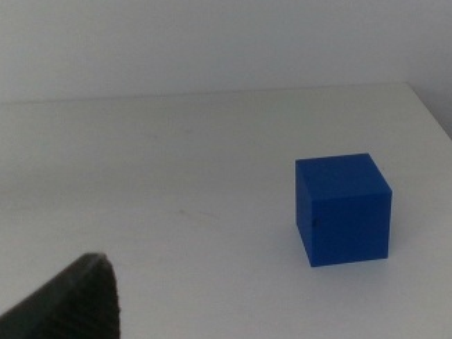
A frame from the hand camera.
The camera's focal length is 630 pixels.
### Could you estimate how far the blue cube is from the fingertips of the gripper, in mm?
268mm

